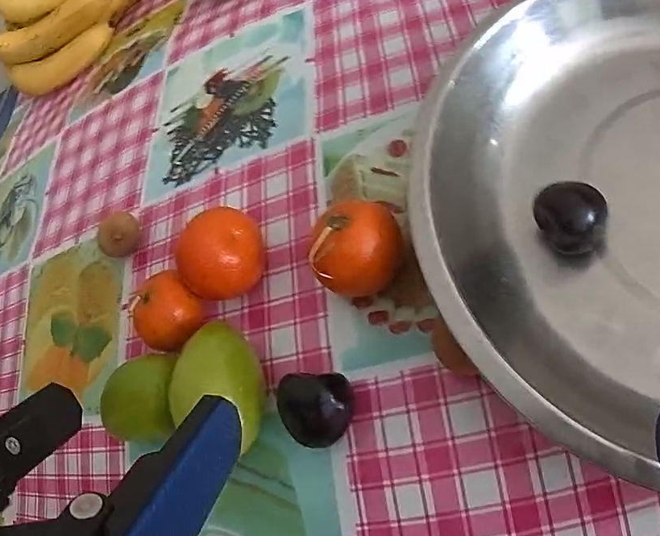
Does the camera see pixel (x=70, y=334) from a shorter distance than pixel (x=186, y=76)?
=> yes
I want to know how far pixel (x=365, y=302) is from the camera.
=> 19.7 centimeters
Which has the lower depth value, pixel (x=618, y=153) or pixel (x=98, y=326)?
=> pixel (x=618, y=153)
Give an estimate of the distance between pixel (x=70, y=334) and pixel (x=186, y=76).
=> 18.5 centimeters
